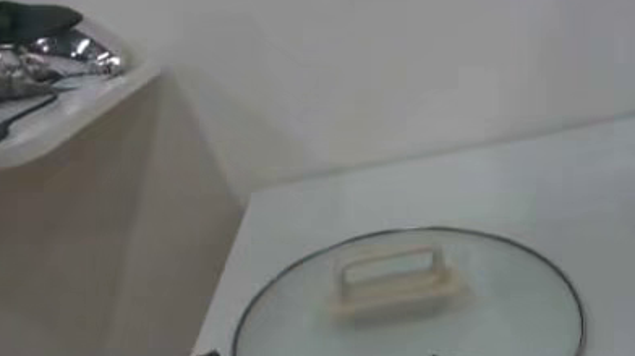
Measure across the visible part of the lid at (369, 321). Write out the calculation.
True size ~ 28.4 cm
Edge pixels: (240, 321), (583, 321)
Size in the image = 583 - 240 = 343 px
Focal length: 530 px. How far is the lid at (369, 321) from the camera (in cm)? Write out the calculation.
Distance from the camera = focal length * true size / size in the image = 530 * 28.4 / 343 = 43.9 cm
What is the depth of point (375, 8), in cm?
65.4
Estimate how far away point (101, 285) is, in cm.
88.8
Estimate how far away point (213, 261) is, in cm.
84.9
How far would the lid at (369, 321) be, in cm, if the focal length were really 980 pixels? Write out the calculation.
Distance from the camera = focal length * true size / size in the image = 980 * 28.4 / 343 = 81.1 cm
